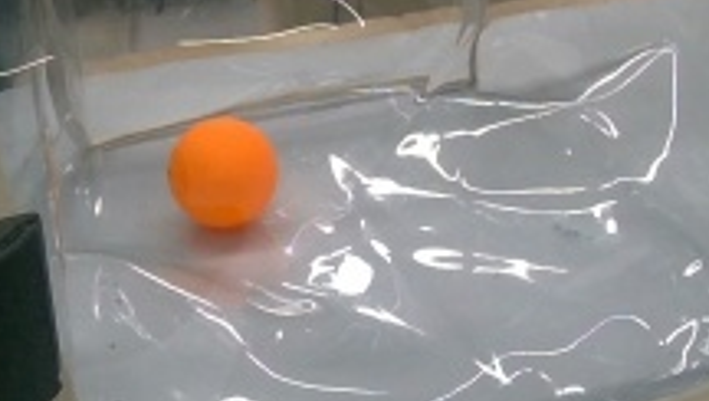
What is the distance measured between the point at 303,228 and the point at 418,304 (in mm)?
61

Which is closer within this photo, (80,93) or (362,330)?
(362,330)

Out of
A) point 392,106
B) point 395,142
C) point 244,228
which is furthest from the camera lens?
point 392,106

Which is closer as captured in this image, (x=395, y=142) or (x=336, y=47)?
(x=395, y=142)

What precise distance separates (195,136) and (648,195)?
0.17m

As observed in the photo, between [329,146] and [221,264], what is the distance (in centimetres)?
9.7

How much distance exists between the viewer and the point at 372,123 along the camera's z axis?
0.35 m

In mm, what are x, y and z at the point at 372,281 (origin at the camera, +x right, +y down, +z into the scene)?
(6, 27, 238)

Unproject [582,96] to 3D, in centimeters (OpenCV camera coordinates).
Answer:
(11.4, -5.2, 36.5)

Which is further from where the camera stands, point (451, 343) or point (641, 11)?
point (641, 11)

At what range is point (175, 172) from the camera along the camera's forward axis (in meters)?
0.27

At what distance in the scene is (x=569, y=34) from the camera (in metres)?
0.45

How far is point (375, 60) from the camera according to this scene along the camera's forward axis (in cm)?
42.3

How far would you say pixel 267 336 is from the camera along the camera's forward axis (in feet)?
0.71

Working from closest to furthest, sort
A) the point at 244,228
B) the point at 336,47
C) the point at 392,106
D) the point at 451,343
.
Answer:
1. the point at 451,343
2. the point at 244,228
3. the point at 392,106
4. the point at 336,47

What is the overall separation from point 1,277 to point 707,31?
1.488ft

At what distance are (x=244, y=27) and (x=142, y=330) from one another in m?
0.30

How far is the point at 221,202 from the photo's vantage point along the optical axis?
259 mm

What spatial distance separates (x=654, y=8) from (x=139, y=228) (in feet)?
1.25

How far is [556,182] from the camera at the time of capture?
290 millimetres

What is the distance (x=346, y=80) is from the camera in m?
0.39

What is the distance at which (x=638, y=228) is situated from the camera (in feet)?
0.85

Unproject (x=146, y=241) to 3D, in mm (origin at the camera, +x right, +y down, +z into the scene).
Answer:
(-78, 16, 265)
